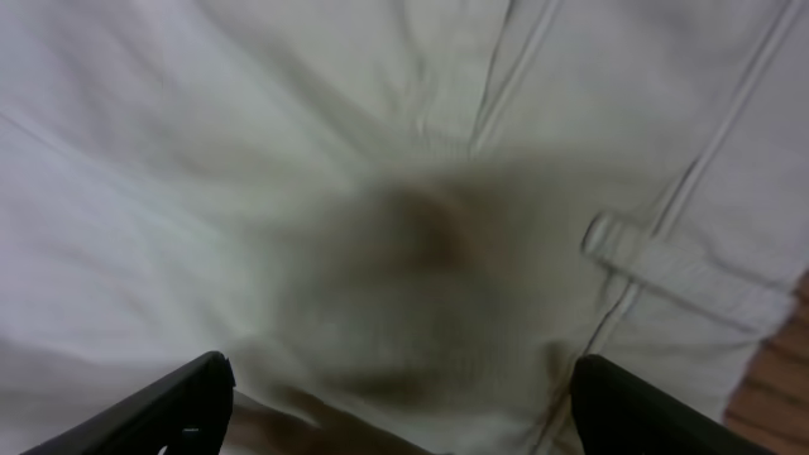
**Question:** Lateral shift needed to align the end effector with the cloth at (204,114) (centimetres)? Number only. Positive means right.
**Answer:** -7.4

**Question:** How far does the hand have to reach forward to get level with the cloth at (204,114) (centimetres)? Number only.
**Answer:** 8.3

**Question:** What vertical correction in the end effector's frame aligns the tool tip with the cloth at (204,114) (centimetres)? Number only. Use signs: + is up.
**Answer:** 4.6

